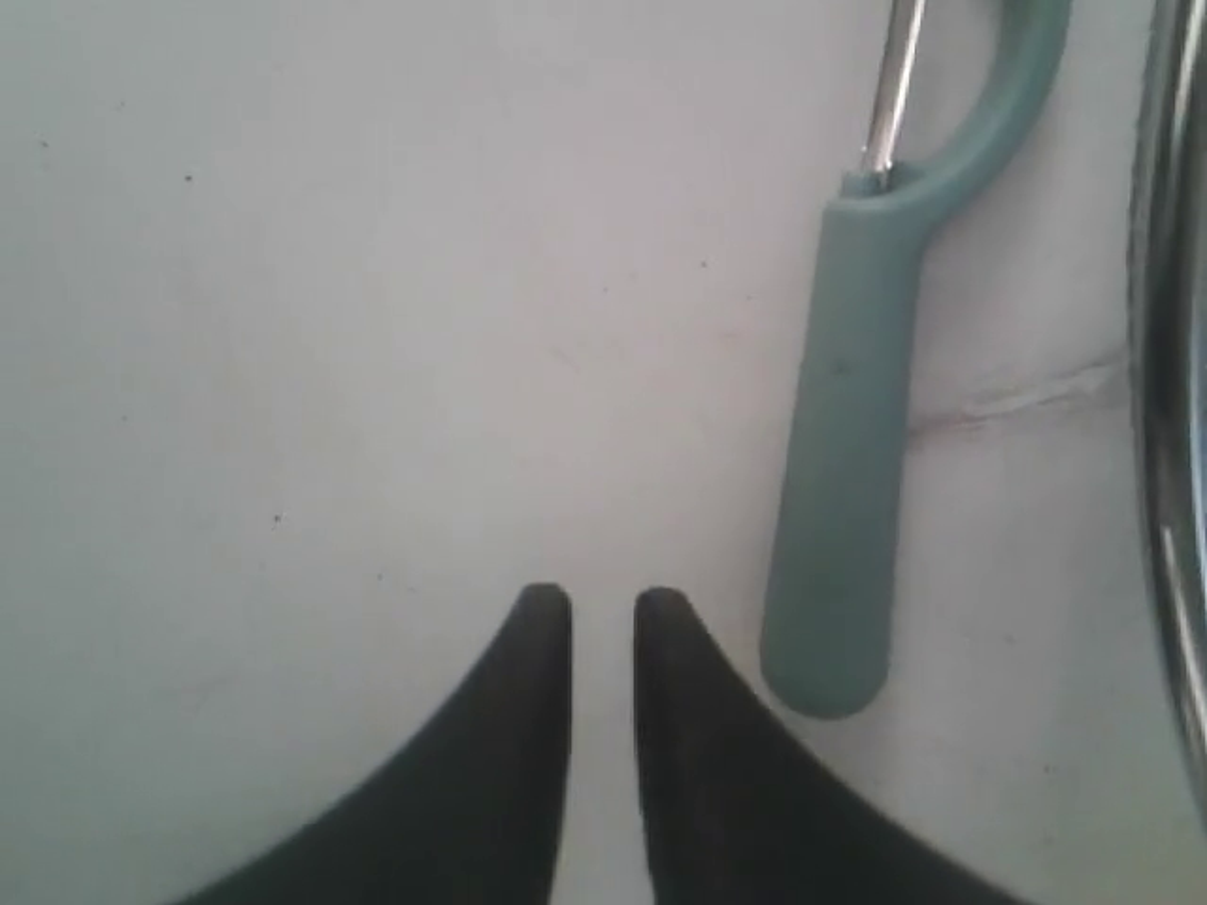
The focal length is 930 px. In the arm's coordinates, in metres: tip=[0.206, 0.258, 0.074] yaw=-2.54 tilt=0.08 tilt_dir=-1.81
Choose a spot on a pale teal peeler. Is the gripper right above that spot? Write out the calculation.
Pale teal peeler: at (847, 434)
Spot straight below the gripper: (586, 484)
Gap right in the picture ≈ 0.045 m
Gap up in the picture ≈ 0.016 m
Picture right, in the arm's axes = (cos(yaw), sin(yaw)) = (cos(-2.54), sin(-2.54)) = (-0.824, -0.566)
Picture up, in the arm's axes = (-sin(yaw), cos(yaw)) = (0.566, -0.824)
Move = gap right · picture right + gap up · picture up = 0.045 · (-0.824, -0.566) + 0.016 · (0.566, -0.824) = (-0.028, -0.039) m
Target = tip + move = (0.206, 0.258) + (-0.028, -0.039) = (0.178, 0.219) m
Length of the move = √((-0.028)² + (-0.039)²) = 0.048 m
Lined up (within 0.02 m)? 0.048 ≥ 0.02, so no
